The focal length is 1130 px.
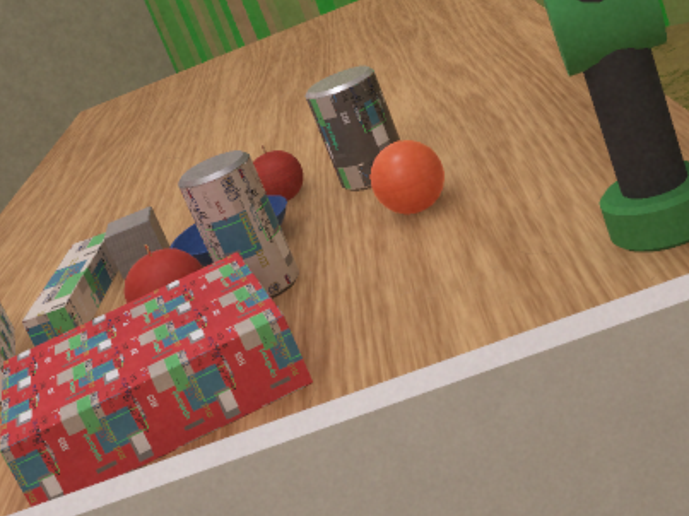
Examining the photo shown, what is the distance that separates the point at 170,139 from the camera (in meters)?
1.744

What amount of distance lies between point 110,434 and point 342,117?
1.521 feet

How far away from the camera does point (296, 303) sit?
94.0cm

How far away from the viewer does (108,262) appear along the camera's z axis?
1193 mm

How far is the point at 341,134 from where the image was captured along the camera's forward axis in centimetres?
112.2

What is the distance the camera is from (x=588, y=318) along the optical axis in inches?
17.32

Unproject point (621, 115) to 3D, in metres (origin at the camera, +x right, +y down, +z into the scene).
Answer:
(0.184, -0.095, 0.759)

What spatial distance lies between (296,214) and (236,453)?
28.47 inches

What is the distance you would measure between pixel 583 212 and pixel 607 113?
0.457 feet

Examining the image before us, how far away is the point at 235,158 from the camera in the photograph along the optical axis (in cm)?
94.8

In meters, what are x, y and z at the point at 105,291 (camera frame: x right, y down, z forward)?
(-0.247, 0.034, 1.155)

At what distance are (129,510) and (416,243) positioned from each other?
54.5 cm

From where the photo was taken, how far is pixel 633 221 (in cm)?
77.5

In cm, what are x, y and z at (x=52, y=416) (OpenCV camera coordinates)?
(-19.9, 10.8, 76.3)

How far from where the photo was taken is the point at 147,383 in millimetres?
760

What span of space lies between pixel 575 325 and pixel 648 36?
35.7cm

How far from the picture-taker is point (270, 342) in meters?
0.777
